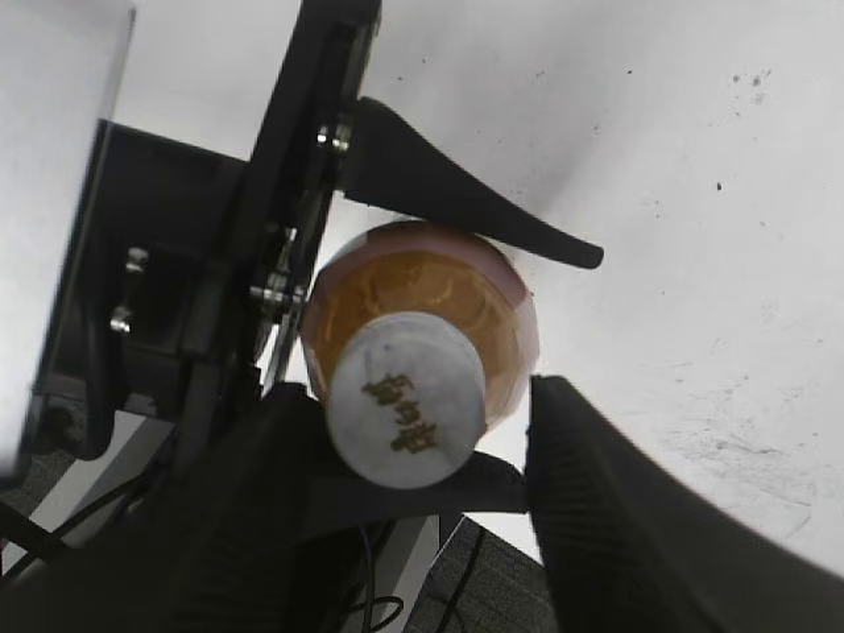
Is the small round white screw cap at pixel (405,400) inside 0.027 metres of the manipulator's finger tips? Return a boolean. true
